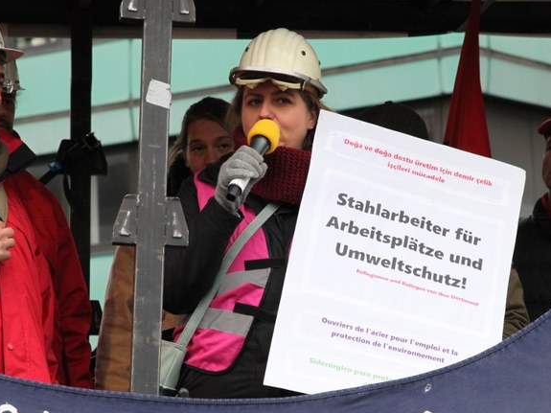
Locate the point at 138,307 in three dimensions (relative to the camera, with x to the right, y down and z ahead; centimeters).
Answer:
(-38, 28, 696)

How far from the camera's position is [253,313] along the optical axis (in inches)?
294

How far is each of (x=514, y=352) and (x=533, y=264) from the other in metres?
2.89

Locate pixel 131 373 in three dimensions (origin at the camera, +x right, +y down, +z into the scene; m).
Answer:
(-0.40, 0.47, 6.94)

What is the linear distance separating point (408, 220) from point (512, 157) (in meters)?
15.8

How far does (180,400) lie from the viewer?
685cm

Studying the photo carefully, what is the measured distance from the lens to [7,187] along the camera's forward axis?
8.54 meters

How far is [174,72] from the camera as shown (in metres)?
32.7

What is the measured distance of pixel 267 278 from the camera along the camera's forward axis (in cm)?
757

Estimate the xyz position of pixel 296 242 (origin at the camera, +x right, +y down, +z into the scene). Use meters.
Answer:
(0.06, 0.11, 7.43)

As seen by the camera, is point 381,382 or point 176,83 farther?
point 176,83

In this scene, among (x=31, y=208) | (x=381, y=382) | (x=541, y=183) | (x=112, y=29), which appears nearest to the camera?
(x=381, y=382)

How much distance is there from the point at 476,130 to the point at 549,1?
1112 mm

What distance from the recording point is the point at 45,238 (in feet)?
28.6

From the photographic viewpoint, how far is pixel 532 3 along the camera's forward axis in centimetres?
1209

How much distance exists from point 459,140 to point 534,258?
1342mm

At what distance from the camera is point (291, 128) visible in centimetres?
795

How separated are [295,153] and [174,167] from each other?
2.82 meters

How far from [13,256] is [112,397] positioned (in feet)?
4.24

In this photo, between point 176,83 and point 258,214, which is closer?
point 258,214

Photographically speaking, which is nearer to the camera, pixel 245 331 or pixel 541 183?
pixel 245 331

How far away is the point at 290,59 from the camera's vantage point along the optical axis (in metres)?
8.03

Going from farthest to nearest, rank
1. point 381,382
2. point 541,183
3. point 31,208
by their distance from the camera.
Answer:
point 541,183
point 31,208
point 381,382
